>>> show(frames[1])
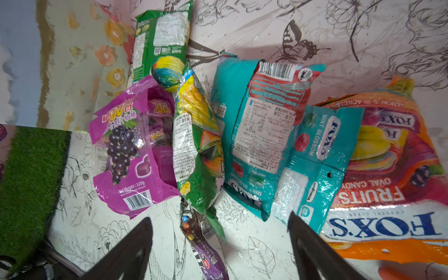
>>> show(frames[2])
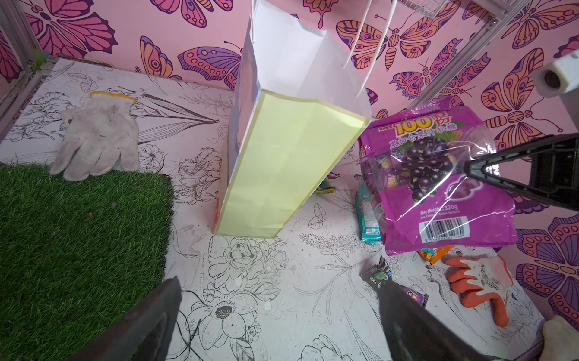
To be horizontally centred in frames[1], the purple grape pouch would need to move right.
